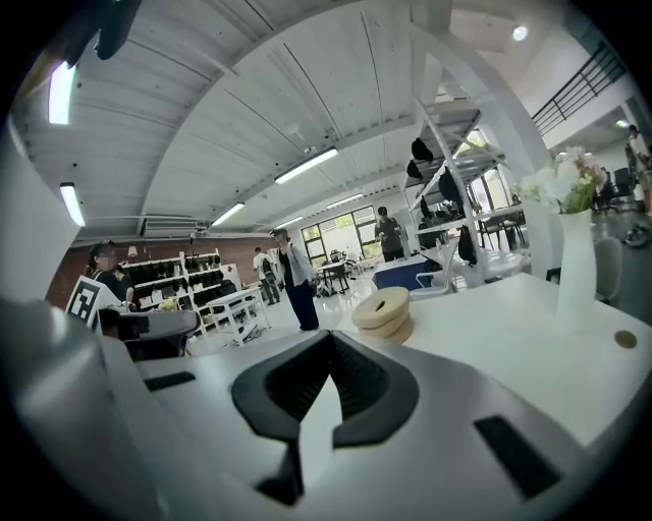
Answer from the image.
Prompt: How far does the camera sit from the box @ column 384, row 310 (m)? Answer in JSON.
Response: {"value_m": 0.37}

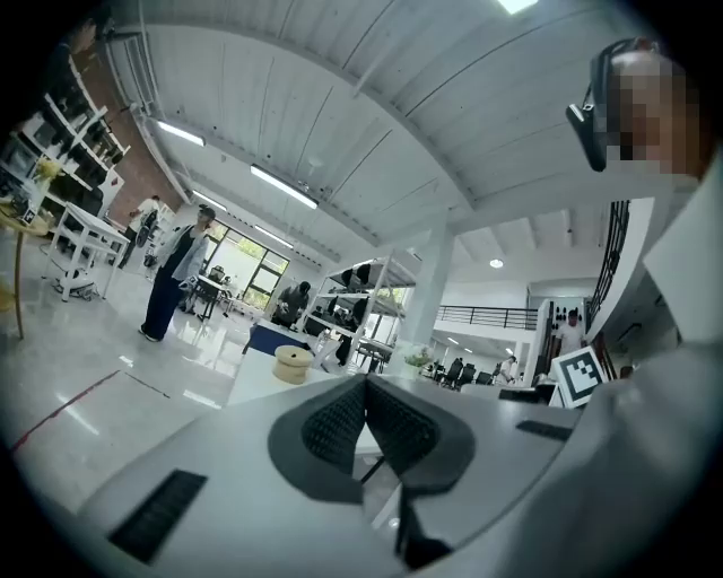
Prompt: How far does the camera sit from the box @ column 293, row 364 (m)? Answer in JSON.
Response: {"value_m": 0.57}

